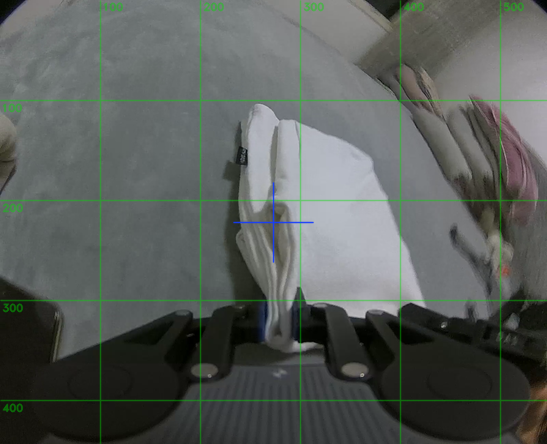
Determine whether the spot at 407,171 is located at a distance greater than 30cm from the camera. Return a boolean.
True

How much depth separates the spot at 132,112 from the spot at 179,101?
Roughly 4.1cm farther from the camera.

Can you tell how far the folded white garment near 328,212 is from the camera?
21.6cm from the camera.

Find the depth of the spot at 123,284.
The spot at 123,284 sits about 12.2cm away.

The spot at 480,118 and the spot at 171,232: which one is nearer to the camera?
Should be the spot at 171,232.

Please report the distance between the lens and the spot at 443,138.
I'd say 106.2cm.

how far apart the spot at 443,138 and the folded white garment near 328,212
Somewhere around 126.7cm.

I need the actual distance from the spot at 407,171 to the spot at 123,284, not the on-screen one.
It comes to 62.6cm.

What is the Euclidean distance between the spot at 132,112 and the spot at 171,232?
It's about 12.4cm.

